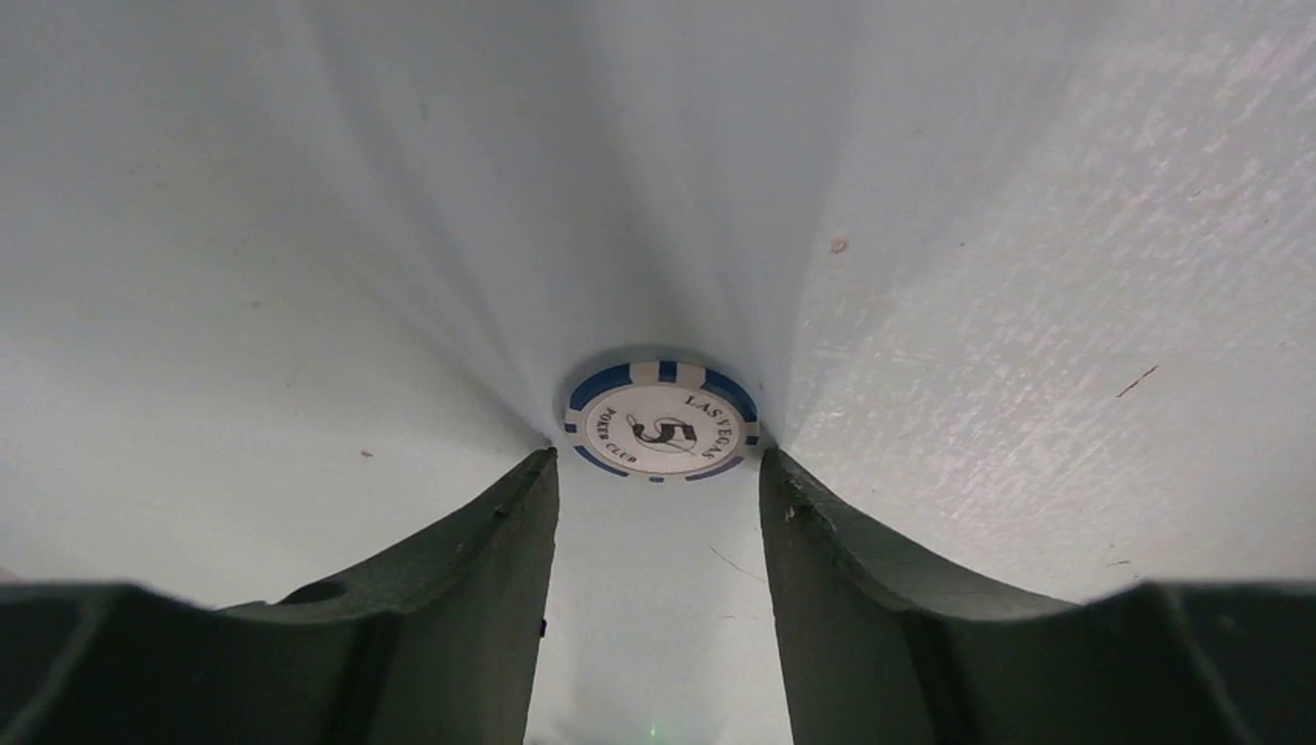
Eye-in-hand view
The span of the blue-and-white poker chip from edge to edge is 39 mm.
From where the picture was taken, the blue-and-white poker chip is about 131 mm away.
